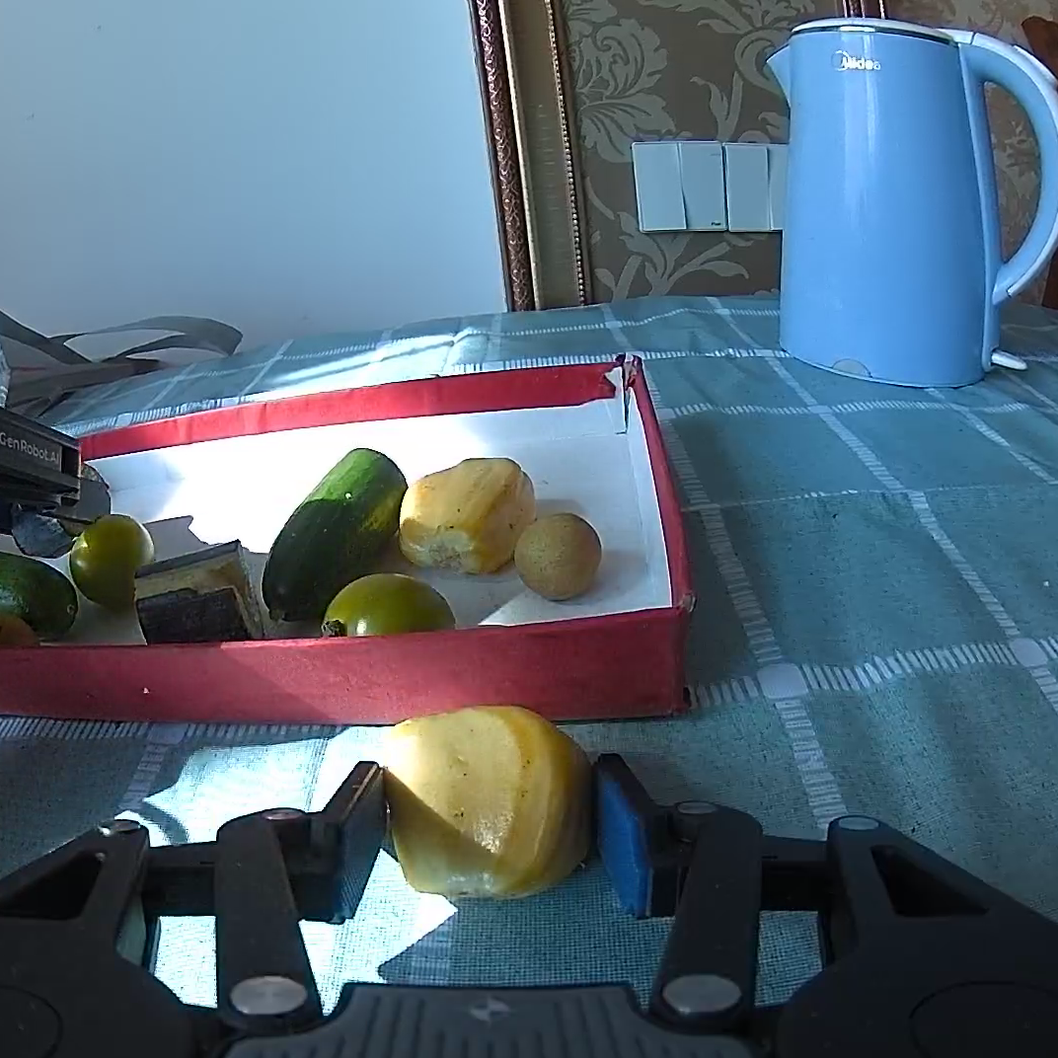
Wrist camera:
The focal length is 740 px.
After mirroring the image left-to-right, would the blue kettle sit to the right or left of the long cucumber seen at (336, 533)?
Left.
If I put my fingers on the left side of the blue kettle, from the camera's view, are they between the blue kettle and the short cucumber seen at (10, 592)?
Yes.
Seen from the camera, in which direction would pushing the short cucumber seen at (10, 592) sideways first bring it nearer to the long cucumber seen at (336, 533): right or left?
Right.
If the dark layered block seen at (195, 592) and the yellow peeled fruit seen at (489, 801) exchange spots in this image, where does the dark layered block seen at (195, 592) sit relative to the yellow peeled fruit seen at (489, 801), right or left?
Right.
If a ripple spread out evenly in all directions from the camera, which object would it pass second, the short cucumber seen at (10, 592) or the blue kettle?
The blue kettle.
